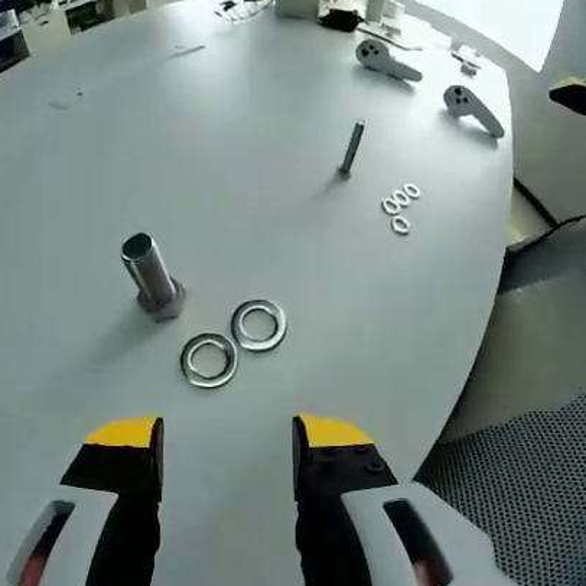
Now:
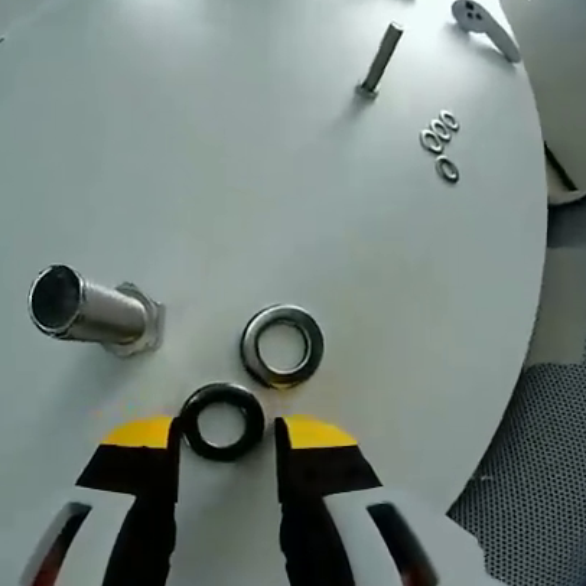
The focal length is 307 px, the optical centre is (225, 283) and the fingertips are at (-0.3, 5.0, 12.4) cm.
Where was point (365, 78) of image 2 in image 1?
[342, 163]
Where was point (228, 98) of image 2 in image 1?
[245, 169]
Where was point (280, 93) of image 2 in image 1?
[281, 169]
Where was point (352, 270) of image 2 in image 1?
[313, 287]
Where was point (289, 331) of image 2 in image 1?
[266, 317]
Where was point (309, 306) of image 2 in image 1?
[281, 305]
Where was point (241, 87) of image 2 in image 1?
[255, 162]
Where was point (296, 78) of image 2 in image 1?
[294, 160]
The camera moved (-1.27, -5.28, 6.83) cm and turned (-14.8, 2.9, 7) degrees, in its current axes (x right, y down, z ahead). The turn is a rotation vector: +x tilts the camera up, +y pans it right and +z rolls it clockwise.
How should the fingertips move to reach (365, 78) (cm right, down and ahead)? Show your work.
Match in image 1: (342, 163)
Lens distortion: too large to triangulate
Depth by eye ≈ 15.2 cm
Right of the camera ≈ 9.2 cm
Down from the camera ≈ -13.5 cm
From the fingertips = (right, down, depth) - fingertips = (9.2, -13.5, 15.2) - (-0.3, 5.0, 12.4) = (9.5, -18.5, 2.8) cm
If I closed now, would that point be between the fingertips? no
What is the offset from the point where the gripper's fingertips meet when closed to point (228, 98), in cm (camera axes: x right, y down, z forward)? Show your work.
Match in image 1: (245, 169)
Lens distortion: too large to triangulate
Depth by eye ≈ 16.0 cm
Right of the camera ≈ 0.2 cm
Down from the camera ≈ -11.1 cm
From the fingertips = (right, down, depth) - fingertips = (0.2, -11.1, 16.0) - (-0.3, 5.0, 12.4) = (0.5, -16.1, 3.6) cm
If I closed now, would that point be between the fingertips? no
